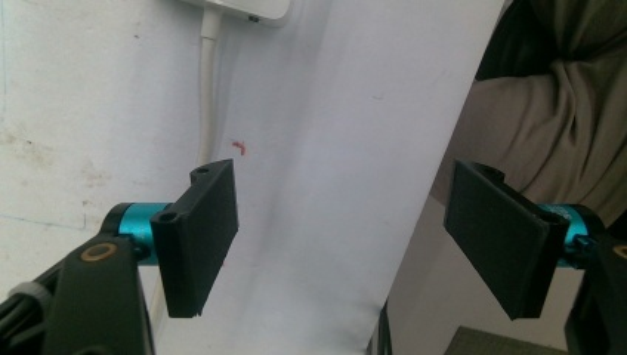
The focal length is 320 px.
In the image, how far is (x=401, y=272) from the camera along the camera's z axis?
3.302 feet

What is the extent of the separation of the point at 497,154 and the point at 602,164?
11.2cm

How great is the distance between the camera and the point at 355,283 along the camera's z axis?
0.27 meters

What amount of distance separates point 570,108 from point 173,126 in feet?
1.32

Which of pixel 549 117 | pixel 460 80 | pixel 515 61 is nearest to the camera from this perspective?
pixel 460 80

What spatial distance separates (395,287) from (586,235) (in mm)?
1024

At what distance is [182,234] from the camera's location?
0.07 meters

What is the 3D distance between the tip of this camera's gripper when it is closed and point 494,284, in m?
0.05

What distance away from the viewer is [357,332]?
0.28m

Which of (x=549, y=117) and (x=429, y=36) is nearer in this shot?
(x=429, y=36)

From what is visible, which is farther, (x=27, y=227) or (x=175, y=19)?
(x=27, y=227)

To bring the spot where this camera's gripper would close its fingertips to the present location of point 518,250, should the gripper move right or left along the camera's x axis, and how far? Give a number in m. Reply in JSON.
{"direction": "right", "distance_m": 0.040}

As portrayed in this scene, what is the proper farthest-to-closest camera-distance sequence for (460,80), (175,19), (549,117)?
(549,117), (460,80), (175,19)

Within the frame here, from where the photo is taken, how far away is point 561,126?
0.35 m

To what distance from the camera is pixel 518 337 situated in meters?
1.13

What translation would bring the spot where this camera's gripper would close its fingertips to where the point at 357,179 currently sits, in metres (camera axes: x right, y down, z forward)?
(0.022, 0.000, 0.128)

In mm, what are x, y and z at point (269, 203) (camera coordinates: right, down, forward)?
(-33, 19, 242)

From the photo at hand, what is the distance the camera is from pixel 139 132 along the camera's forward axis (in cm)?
22.0

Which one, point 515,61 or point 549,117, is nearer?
point 549,117

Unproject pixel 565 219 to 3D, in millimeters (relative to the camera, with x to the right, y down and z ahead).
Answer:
(57, 9, 72)

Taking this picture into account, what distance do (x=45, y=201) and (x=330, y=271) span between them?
0.22m

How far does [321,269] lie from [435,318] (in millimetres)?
990

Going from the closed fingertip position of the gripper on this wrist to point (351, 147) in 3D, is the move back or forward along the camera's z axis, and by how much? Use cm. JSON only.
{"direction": "forward", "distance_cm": 12.0}

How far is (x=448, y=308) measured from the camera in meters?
1.06

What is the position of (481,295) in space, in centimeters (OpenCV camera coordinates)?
(55.4, 38.8, 105.5)

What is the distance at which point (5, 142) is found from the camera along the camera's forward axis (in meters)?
0.22
